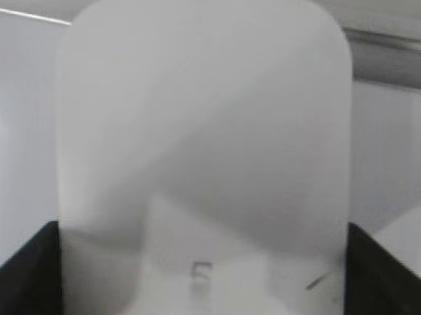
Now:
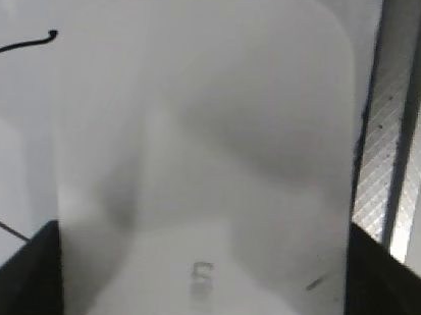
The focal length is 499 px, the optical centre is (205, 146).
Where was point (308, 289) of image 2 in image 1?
moved
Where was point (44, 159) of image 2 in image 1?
out of view
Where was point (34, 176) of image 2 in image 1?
out of view
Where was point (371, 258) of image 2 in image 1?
on the gripper
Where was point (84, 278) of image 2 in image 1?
moved
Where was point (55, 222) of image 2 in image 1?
on the gripper
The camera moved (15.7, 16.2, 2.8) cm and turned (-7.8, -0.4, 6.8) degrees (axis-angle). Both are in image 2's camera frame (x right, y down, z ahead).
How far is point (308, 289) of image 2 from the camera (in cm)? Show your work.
In image 1: it moved, so can't triangulate
Estimated depth ≈ 10.4 cm
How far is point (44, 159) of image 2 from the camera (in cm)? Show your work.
In image 1: out of view, so can't triangulate
Estimated depth ≈ 15.4 cm
